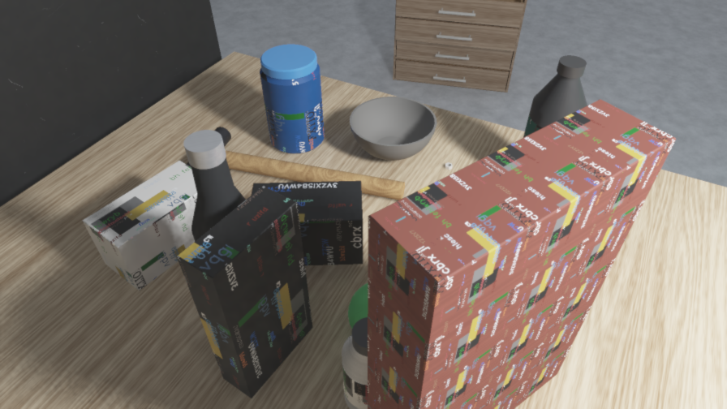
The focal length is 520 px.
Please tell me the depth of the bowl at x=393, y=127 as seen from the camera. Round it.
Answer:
81 centimetres.
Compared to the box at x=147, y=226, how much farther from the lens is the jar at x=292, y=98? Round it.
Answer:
14 centimetres.
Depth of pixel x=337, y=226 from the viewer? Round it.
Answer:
57 centimetres.
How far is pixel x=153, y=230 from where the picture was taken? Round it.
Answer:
57 centimetres.
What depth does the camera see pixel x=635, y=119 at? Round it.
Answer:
33 centimetres.
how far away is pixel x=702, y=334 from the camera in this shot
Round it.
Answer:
55 centimetres.
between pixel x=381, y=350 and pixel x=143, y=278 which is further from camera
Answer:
Pixel x=143, y=278.
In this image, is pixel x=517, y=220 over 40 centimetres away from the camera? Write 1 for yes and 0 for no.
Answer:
0
